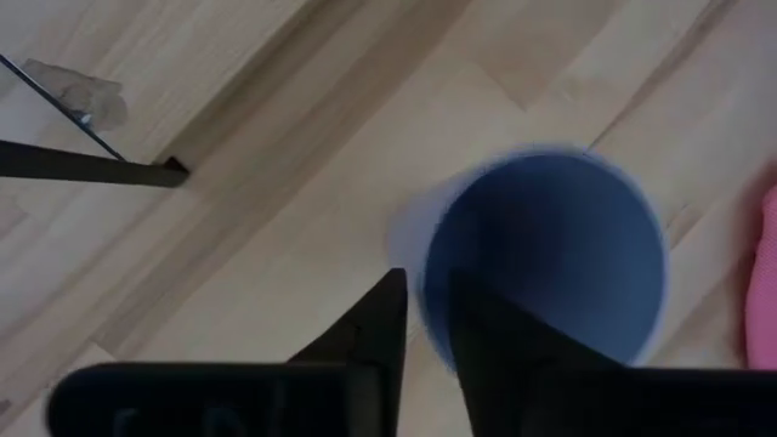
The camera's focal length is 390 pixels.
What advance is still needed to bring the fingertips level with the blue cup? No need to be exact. 56 mm
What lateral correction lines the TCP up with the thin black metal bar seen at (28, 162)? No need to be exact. left 108 mm
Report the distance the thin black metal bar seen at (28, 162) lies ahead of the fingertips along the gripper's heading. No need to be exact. 8 mm
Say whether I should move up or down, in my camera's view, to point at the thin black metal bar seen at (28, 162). up
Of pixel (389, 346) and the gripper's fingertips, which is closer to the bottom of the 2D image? pixel (389, 346)
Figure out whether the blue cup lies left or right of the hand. right
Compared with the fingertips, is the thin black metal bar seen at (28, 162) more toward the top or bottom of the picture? top
